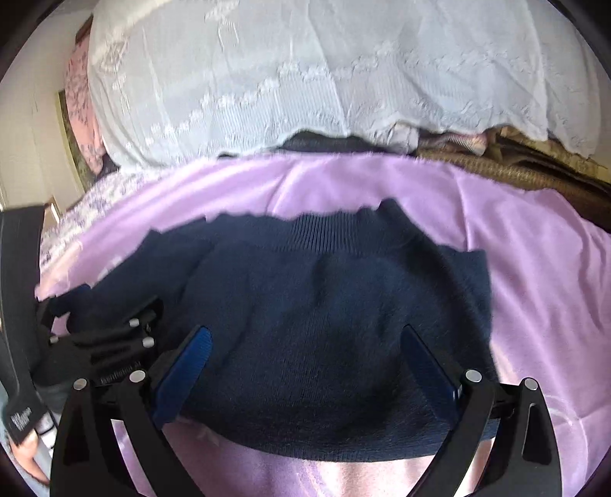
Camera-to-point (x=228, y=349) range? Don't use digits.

One hundred thirty-three millimetres

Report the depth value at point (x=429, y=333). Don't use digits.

One hundred twenty-eight millimetres

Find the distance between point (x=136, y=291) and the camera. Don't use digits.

One hundred eighty-two millimetres

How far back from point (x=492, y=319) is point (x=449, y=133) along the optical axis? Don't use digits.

Two hundred forty-four millimetres

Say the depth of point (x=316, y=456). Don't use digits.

Eighty-two millimetres

